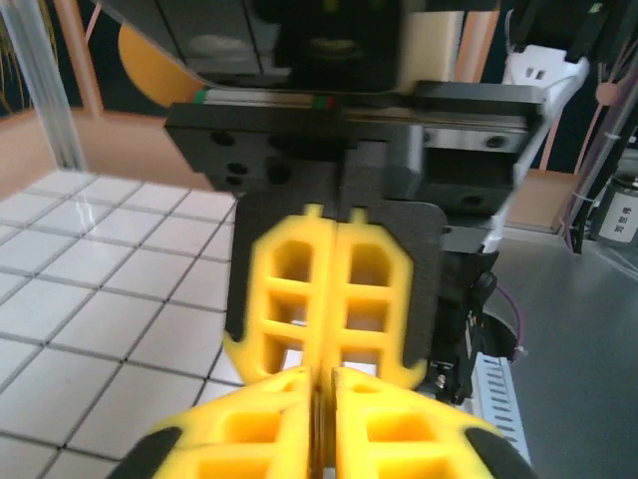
depth offset the spot at (103, 279) relative to the spot at (256, 201)	44.6 cm
Euclidean distance the spot at (103, 279) to the spot at (172, 327)	14.5 cm
distance to the spot at (172, 327) minus distance to the spot at (252, 181)	36.2 cm
camera proximity the spot at (584, 395) vs the spot at (473, 117)	the spot at (473, 117)
